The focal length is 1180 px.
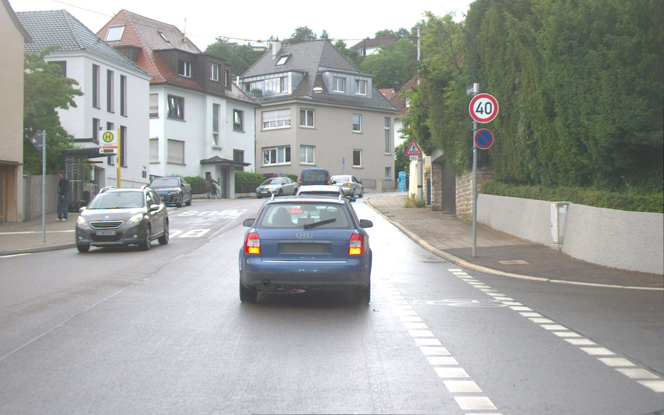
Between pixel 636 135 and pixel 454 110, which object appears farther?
pixel 454 110

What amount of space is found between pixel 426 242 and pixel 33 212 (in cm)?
1908

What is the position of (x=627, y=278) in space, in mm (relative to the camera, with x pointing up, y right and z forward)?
(-1296, 5175, 20618)

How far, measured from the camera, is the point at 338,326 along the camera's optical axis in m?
13.6

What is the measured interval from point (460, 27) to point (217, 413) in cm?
3387

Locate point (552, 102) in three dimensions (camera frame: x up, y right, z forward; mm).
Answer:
(2292, 5105, 27207)

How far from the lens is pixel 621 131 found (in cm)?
2231

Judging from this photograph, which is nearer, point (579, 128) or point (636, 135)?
point (636, 135)

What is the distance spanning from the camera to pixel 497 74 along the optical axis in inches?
1344

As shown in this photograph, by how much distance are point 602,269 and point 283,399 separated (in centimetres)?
1398

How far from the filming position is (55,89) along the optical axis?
5157cm

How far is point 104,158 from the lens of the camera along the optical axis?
58.3 meters

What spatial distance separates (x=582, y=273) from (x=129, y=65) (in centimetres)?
4910

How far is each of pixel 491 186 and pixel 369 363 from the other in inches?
1109

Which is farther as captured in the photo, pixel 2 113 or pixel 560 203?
pixel 2 113

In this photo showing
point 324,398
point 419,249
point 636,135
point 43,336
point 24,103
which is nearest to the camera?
point 324,398

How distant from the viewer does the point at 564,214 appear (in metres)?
24.6

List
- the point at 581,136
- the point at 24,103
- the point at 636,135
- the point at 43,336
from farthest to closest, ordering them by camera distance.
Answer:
the point at 24,103
the point at 581,136
the point at 636,135
the point at 43,336

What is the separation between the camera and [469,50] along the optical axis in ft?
139

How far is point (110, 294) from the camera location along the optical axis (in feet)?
56.8

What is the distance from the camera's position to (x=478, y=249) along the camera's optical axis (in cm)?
2643

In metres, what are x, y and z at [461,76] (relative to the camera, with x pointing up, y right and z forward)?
(4.51, 4.73, 42.47)

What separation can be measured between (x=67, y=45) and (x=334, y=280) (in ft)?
170
